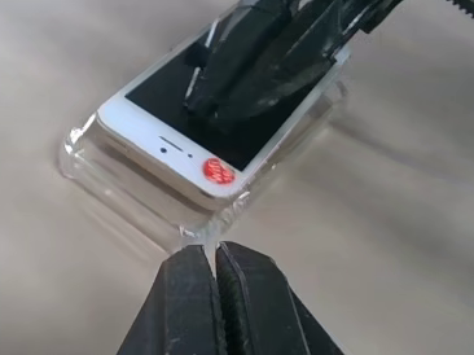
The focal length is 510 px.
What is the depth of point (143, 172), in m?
0.169
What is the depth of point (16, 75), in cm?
18.4
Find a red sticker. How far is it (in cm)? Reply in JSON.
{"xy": [219, 171], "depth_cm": 16.4}
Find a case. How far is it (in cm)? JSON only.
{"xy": [130, 196], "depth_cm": 16.4}
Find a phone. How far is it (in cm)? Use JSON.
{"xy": [180, 144], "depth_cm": 16.7}
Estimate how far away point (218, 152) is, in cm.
16.8
